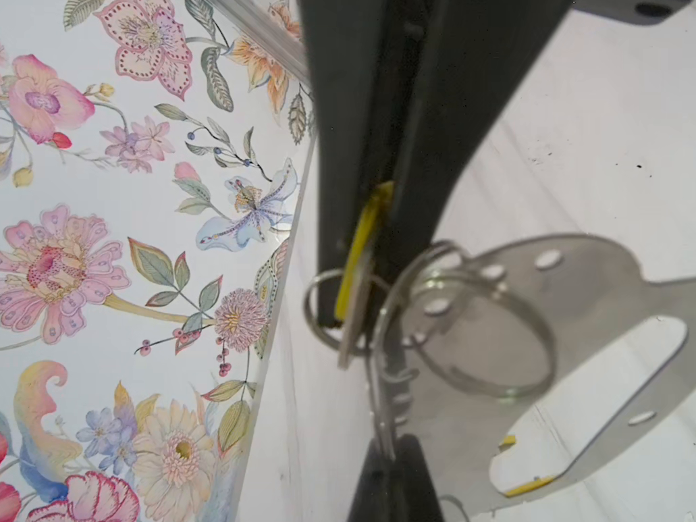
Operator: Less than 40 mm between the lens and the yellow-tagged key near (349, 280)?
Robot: No
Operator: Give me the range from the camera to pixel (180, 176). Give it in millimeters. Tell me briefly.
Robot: Depth: 724 mm.
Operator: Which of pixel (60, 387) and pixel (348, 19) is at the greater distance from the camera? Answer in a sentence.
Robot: My answer is pixel (60, 387).
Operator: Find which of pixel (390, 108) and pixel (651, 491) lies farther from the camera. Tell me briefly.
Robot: Looks like pixel (651, 491).
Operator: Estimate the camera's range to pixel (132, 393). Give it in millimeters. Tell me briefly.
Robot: About 643 mm from the camera.
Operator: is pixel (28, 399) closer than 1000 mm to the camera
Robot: Yes
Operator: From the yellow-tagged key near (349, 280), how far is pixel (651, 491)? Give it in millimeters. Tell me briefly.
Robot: ~379 mm
